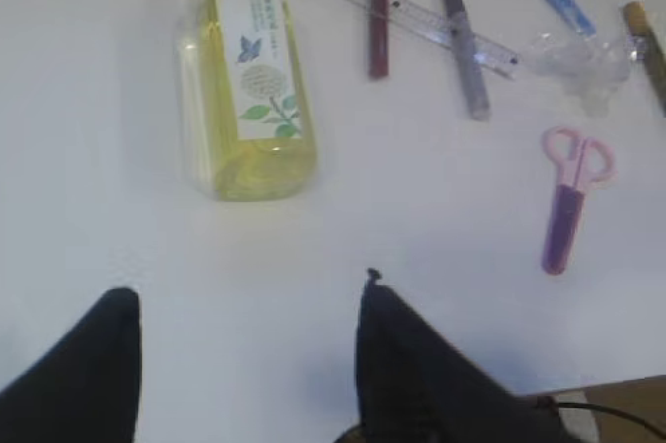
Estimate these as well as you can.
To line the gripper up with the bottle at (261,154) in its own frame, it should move 1 centimetre right and 6 centimetres down.
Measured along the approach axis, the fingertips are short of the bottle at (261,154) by 25 centimetres.
